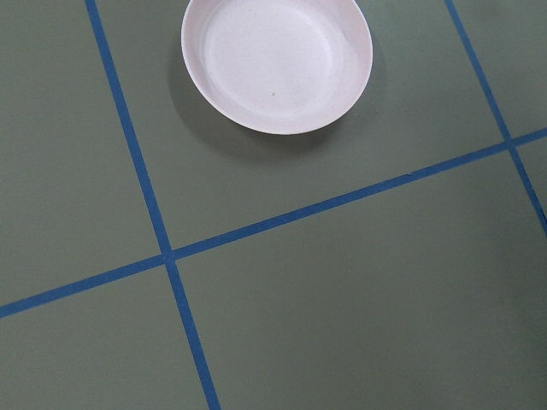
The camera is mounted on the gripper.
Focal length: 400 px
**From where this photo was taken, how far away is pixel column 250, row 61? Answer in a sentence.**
It's about 17 inches away.

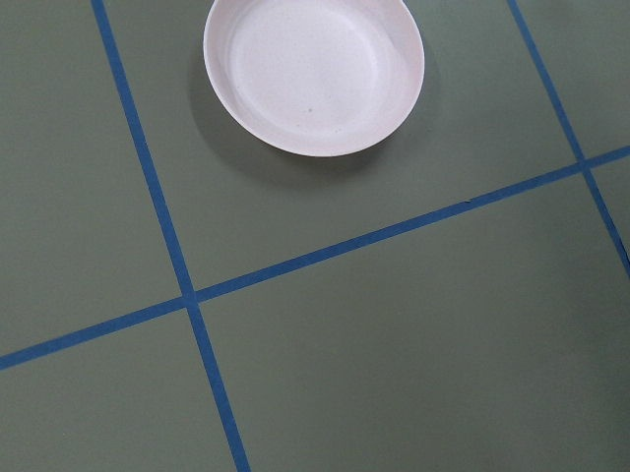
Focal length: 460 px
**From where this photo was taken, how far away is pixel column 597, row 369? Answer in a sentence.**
It's about 17 inches away.

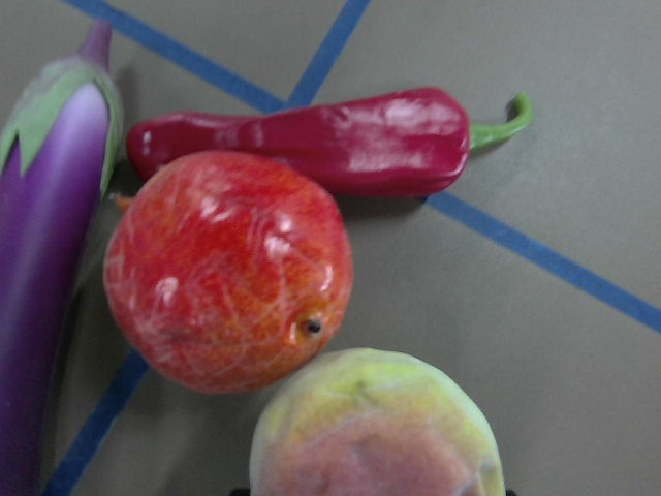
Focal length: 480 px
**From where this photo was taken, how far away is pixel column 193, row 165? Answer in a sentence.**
It's about 6 inches away.

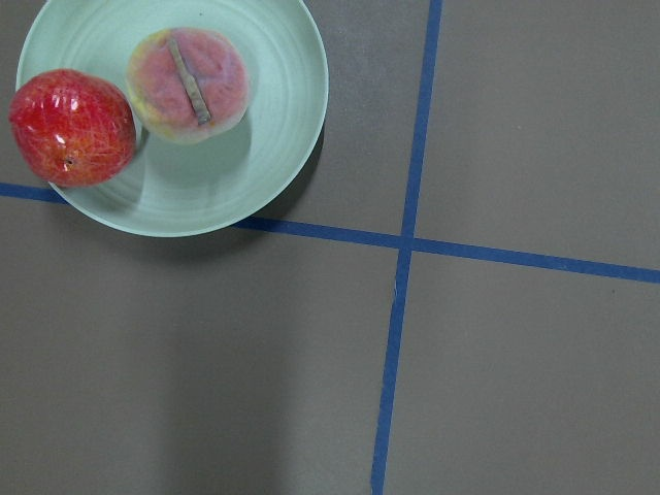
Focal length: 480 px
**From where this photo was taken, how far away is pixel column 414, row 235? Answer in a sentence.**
It's about 15 inches away.

